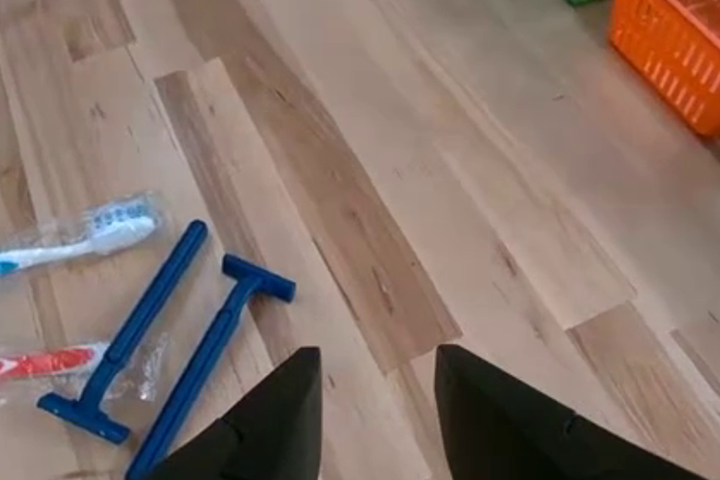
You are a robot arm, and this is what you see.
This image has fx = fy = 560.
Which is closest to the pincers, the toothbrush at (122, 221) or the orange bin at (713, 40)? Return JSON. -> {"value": "toothbrush"}
